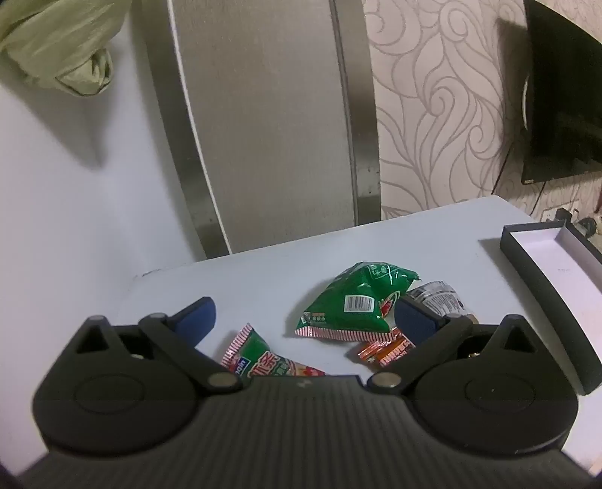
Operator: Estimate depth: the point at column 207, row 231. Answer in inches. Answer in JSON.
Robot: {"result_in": 21.2}
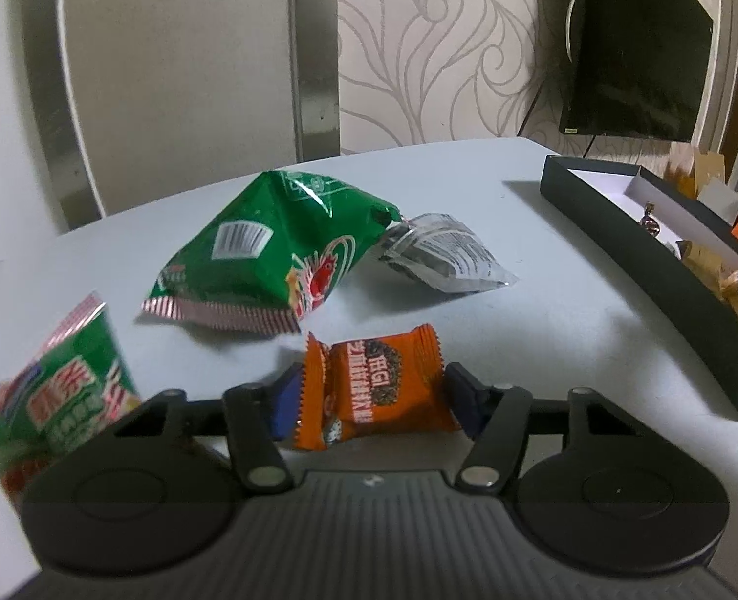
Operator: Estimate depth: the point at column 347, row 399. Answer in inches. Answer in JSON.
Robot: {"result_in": 5.3}
